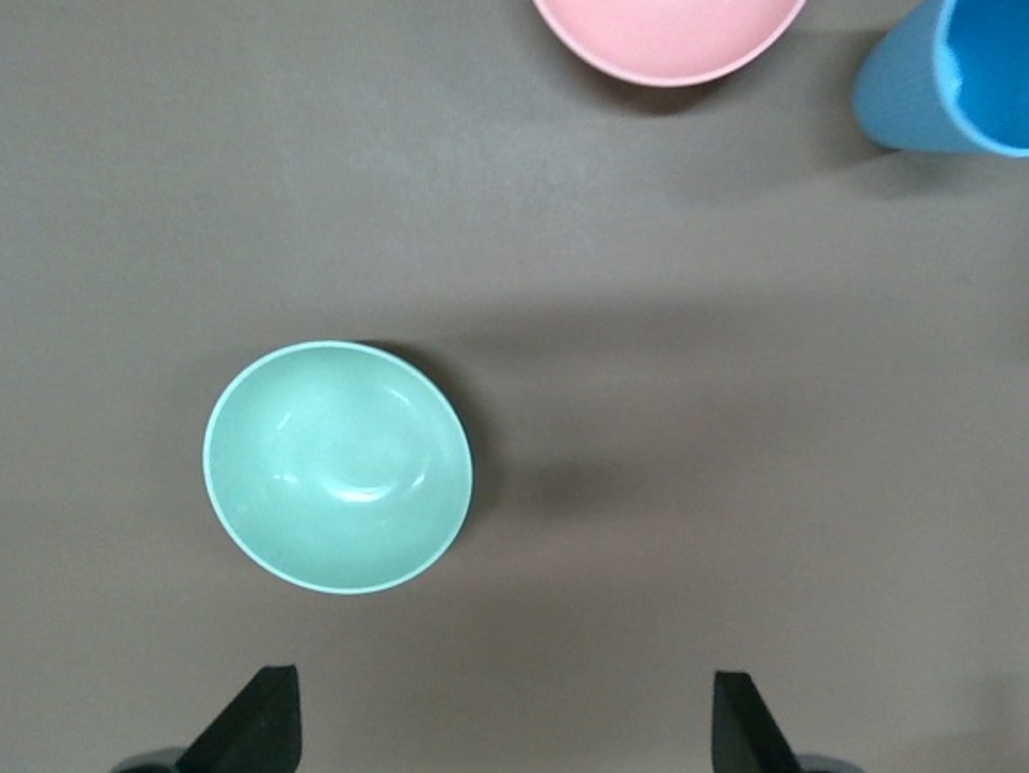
### Would you mind estimating how wide the green bowl at pixel 339,468 is, in metres? Answer in a sentence.
The green bowl at pixel 339,468 has a width of 0.135 m.

### Which is the far one, the pink bowl at pixel 649,37 or the green bowl at pixel 339,468? Answer in a sentence.
Of the two, the pink bowl at pixel 649,37 and the green bowl at pixel 339,468, the farther is the green bowl.

### Estimate the distance between the camera and the blue cup at pixel 1017,73. (in metres) Answer in a sentence.
The distance between the lens and the blue cup at pixel 1017,73 is 0.321 m.

